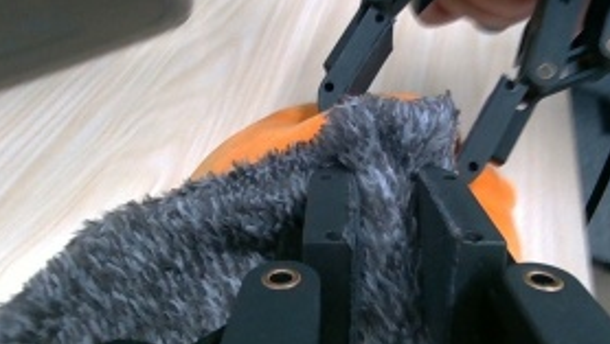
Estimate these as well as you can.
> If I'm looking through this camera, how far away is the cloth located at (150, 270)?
The cloth located at (150, 270) has a depth from the camera of 10.3 cm.
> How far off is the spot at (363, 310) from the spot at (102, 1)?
Straight-line distance, the spot at (102, 1) to the spot at (363, 310): 27.9 cm.
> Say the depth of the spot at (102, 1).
The distance between the lens and the spot at (102, 1) is 29.9 cm.
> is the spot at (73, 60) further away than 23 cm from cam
Yes.
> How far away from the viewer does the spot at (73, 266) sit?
Along the camera's viewing axis, the spot at (73, 266) is 10.7 cm out.
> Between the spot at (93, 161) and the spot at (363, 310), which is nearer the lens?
For the spot at (363, 310) versus the spot at (93, 161), closer to the camera is the spot at (363, 310).
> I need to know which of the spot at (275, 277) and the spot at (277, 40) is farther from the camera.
Out of the spot at (275, 277) and the spot at (277, 40), the one further from the camera is the spot at (277, 40).
